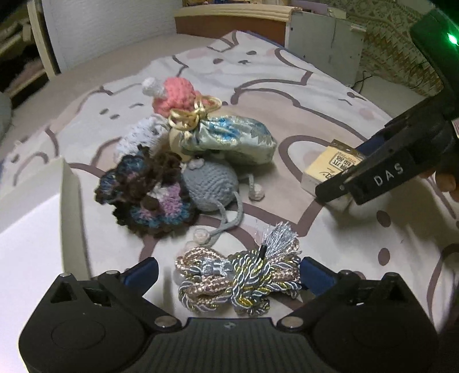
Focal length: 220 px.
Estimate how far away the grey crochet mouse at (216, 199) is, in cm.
19.1
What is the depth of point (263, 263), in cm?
13.1
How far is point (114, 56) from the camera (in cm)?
62.5
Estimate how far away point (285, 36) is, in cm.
36.8
